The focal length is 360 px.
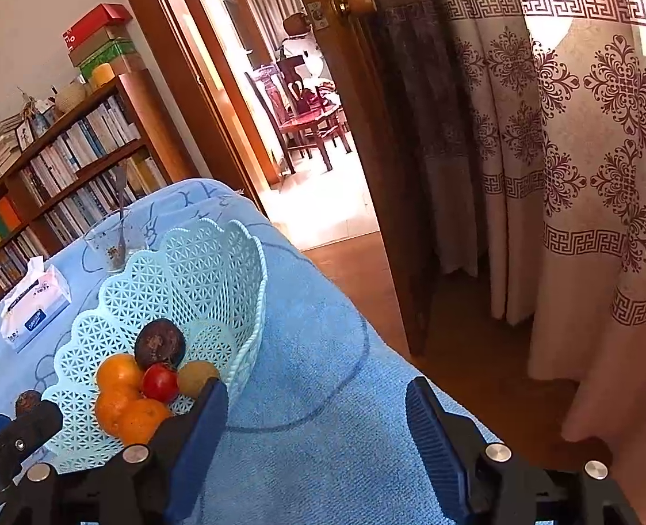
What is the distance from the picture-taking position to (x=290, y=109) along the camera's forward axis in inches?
111.93

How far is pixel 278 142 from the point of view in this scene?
277.4cm

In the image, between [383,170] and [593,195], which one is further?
[383,170]

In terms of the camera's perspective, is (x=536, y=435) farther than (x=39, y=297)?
Yes

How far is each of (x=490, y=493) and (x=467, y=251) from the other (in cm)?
111.6

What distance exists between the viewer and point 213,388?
0.344 ft

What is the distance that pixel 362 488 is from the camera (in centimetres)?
13.0

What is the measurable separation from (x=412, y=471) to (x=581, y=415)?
0.660 m

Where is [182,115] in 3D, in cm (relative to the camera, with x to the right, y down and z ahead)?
(-56.5, -61.1, 127.8)

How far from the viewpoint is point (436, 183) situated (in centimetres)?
99.0

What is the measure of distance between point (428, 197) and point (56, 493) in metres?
1.094

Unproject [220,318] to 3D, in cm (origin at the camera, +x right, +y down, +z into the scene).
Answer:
(-7.9, 4.2, 26.1)

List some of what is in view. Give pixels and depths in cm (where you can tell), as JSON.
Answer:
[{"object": "wooden door", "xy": [364, 91], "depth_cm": 64.9}, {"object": "patterned curtain", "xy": [634, 160]}]

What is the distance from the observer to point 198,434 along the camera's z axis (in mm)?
85

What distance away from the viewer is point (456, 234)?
1.070 metres

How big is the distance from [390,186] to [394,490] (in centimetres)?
68.0

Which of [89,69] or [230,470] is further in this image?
[89,69]

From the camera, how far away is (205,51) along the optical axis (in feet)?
4.327
